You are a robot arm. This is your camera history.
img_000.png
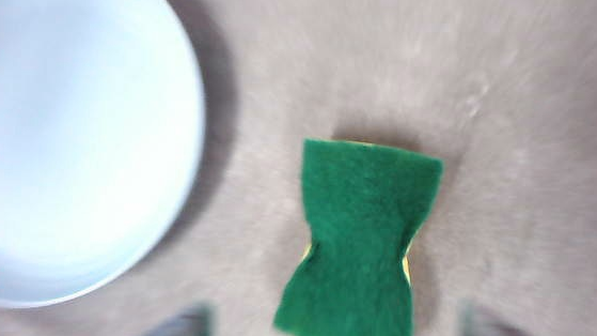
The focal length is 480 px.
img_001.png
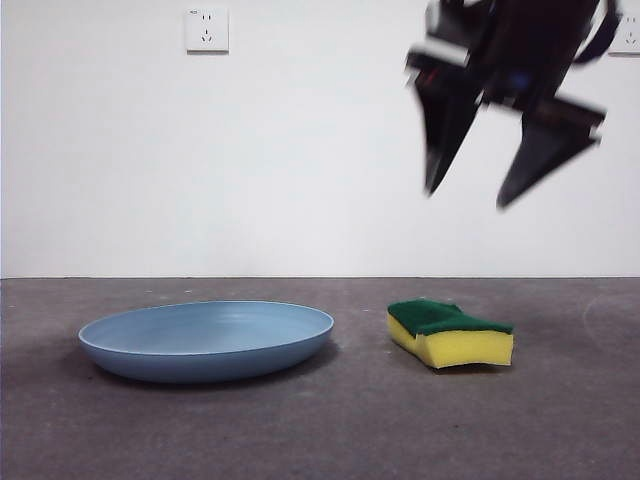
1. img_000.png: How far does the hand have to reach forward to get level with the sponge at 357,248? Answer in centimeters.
The sponge at 357,248 is 9.0 cm ahead.
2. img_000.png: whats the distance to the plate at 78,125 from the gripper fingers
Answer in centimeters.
22.6 cm.
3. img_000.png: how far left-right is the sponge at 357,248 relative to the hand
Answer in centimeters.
1.0 cm to the right or so.
